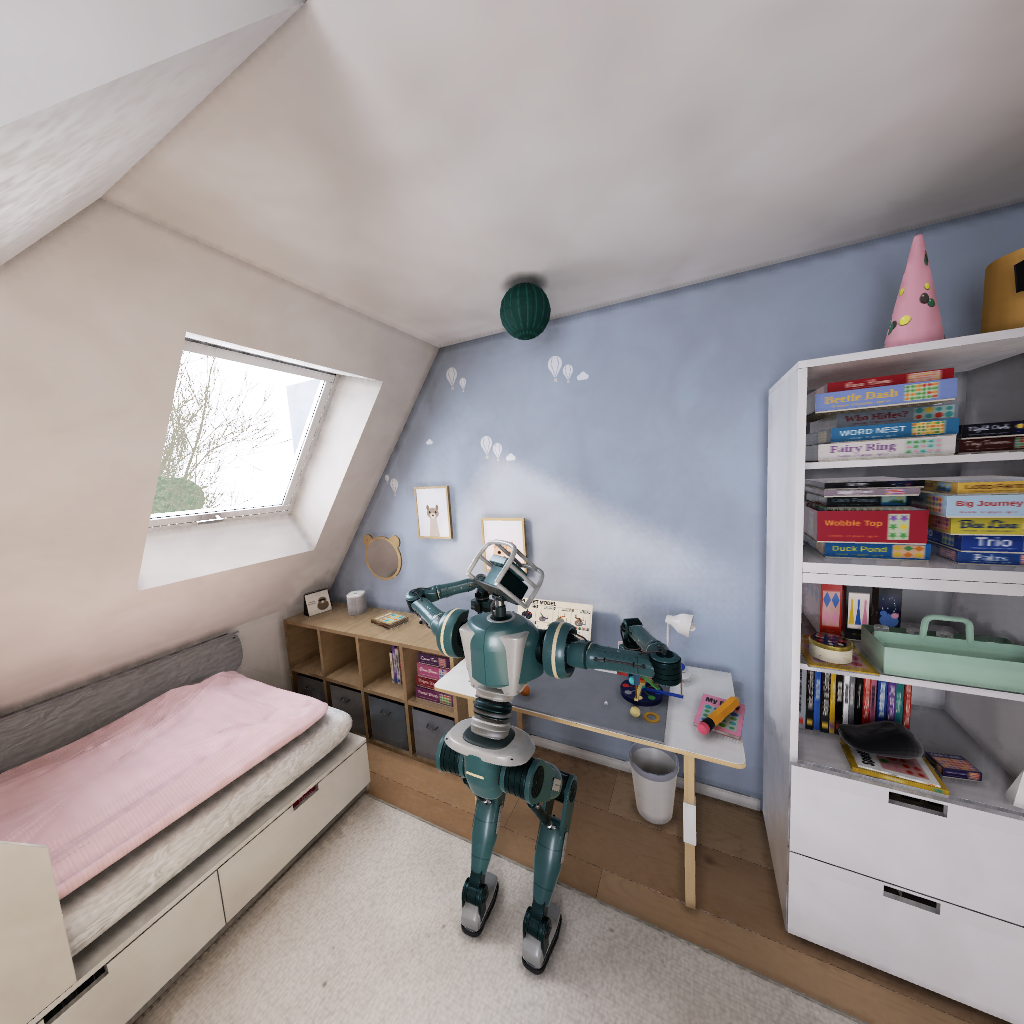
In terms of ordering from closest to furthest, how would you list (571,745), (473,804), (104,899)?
(104,899) < (473,804) < (571,745)

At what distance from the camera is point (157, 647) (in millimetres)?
1974

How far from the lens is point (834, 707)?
4.302ft

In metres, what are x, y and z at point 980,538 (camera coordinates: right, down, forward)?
(1.273, 0.072, 1.006)

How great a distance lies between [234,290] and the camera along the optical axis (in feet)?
4.197

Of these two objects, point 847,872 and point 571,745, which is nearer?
point 847,872

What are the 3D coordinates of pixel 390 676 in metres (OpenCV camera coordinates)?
(-0.795, 1.076, 2.422)

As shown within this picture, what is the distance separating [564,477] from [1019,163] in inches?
65.29

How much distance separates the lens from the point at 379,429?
2.244m

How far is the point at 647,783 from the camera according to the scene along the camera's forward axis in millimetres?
1675

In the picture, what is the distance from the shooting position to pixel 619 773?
6.558 feet

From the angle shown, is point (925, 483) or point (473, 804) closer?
point (925, 483)

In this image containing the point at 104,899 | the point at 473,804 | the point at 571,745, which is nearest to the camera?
the point at 104,899

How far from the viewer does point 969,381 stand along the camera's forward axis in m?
1.269

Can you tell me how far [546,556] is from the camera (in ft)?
6.786

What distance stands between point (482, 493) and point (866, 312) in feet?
5.965

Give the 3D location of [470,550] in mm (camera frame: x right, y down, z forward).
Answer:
(-257, 238, 2289)

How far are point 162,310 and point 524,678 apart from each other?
1.649 metres

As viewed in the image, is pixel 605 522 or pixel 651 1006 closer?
pixel 651 1006

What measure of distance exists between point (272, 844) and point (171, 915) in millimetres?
329

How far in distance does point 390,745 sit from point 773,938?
6.333ft

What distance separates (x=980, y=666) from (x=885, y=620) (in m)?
0.260

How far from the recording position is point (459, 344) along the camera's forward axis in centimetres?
214.5
